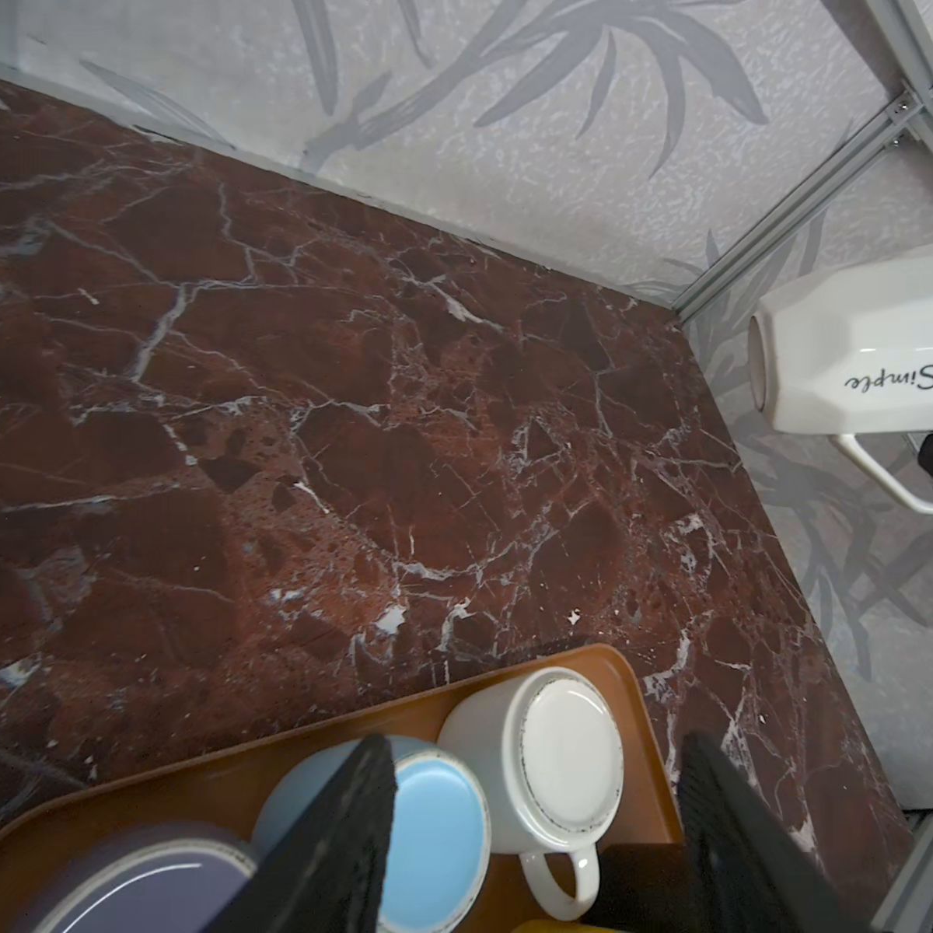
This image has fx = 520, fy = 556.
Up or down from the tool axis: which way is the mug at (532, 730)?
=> down
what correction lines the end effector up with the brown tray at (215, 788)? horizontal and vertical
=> 0.151m to the left, then 0.152m down
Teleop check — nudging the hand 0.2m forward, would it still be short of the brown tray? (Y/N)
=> N
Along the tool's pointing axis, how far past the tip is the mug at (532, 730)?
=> 0.121m
